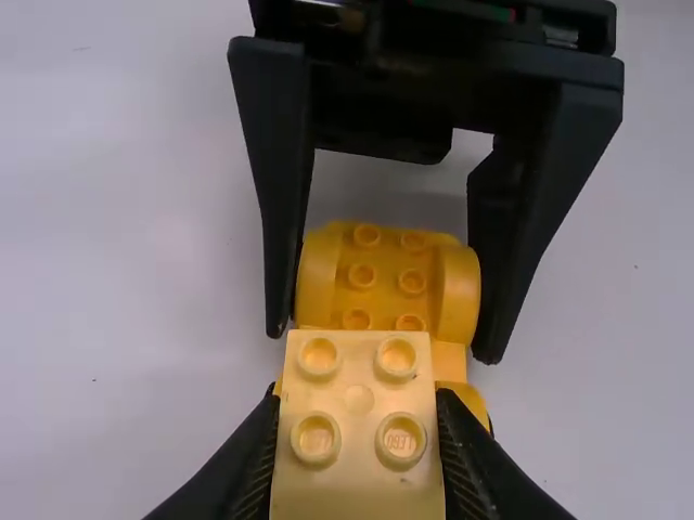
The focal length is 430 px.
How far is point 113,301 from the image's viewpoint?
0.149m

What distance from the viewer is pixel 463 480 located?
0.067 metres

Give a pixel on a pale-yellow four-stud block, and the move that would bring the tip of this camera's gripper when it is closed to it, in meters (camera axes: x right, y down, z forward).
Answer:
(358, 426), offset (0.000, -0.003, -0.012)

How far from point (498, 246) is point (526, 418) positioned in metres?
0.057

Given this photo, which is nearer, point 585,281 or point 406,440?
point 406,440

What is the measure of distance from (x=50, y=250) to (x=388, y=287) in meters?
0.129

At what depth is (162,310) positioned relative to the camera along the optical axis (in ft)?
0.486

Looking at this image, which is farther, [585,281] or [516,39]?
[585,281]

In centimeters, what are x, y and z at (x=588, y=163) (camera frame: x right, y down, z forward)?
(6.2, -2.7, 11.2)

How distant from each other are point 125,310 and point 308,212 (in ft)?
0.253

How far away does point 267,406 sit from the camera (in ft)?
0.274

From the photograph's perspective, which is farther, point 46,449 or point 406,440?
point 46,449

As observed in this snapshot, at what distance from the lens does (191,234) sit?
16.6cm

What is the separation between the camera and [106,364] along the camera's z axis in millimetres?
137

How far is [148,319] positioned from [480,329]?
4.40 inches

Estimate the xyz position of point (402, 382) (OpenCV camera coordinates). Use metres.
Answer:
(0.010, 0.025, 0.088)

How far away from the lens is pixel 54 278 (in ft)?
0.499

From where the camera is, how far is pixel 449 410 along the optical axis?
0.266ft
